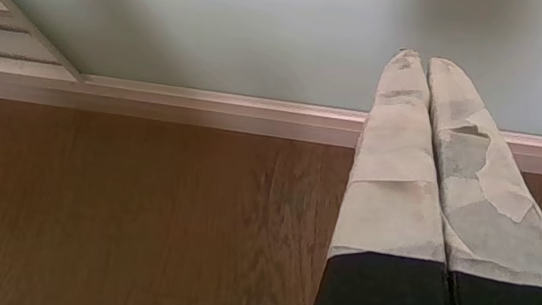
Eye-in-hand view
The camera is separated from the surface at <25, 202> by 81.9 centimeters.
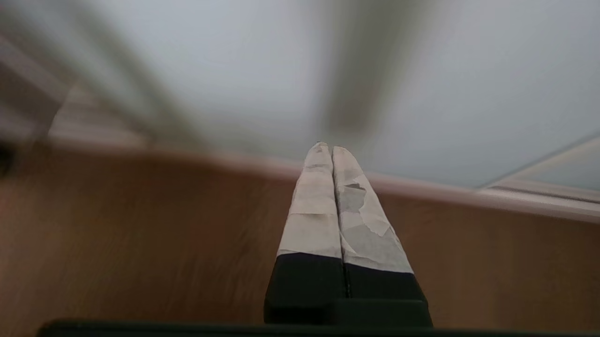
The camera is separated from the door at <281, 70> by 41.4 centimeters.
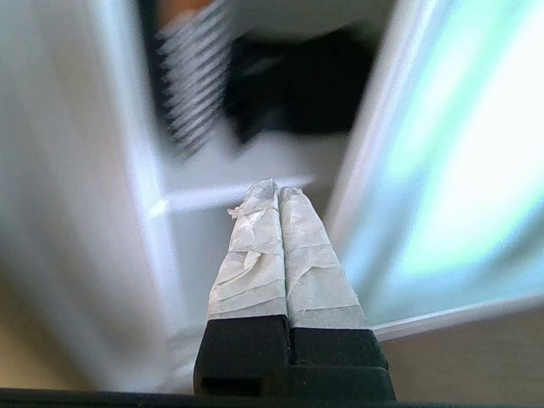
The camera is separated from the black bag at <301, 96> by 69.7 centimeters.
